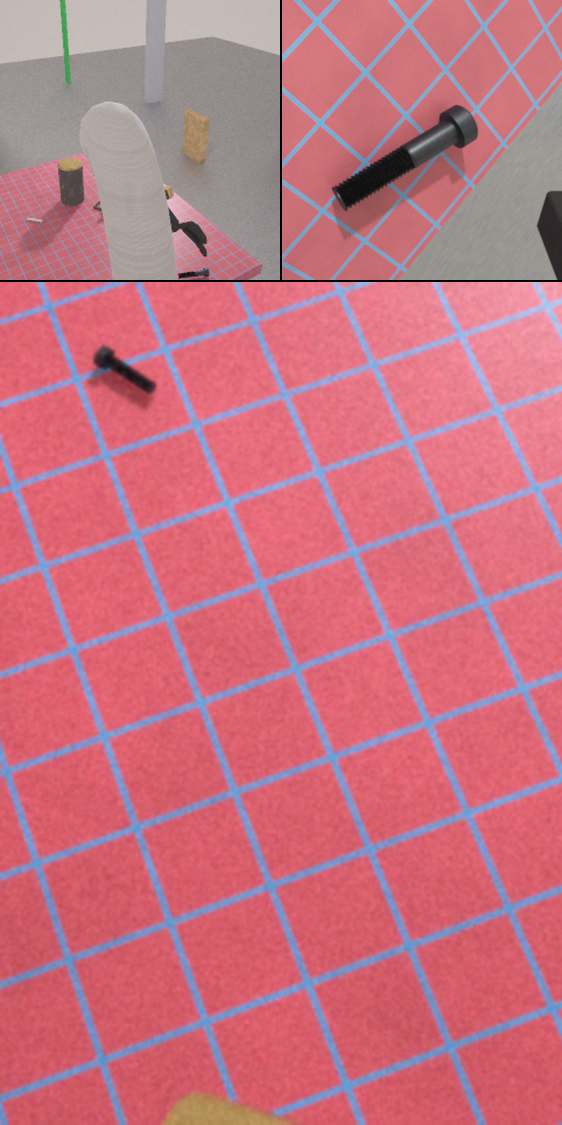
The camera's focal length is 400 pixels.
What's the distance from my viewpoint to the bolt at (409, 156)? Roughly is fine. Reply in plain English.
Maybe 17 centimetres.

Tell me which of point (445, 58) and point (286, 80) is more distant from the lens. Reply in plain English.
Probably point (445, 58).

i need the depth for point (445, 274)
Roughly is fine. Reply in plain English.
It's about 135 centimetres away.

